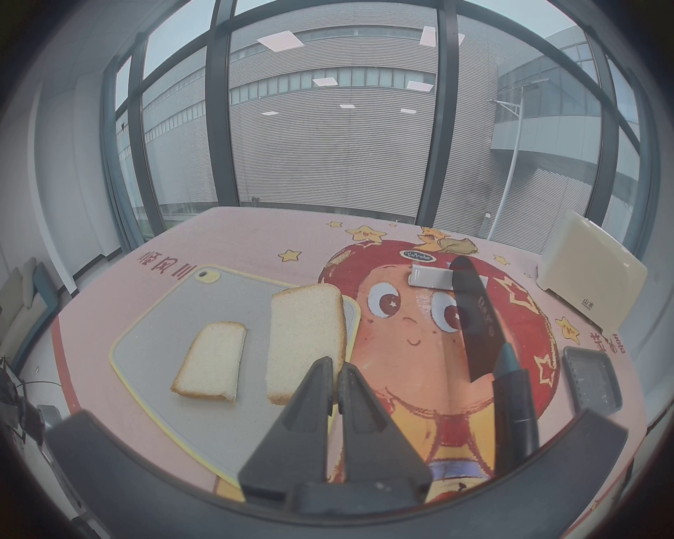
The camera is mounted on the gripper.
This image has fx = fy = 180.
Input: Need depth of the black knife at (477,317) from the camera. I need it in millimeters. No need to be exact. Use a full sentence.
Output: The camera depth at the black knife at (477,317) is 141 mm.
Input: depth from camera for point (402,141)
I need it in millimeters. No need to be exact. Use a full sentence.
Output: From the look of it, point (402,141) is 887 mm from the camera.
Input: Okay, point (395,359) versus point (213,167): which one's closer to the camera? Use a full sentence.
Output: Of point (395,359) and point (213,167), the shallower in depth is point (395,359).
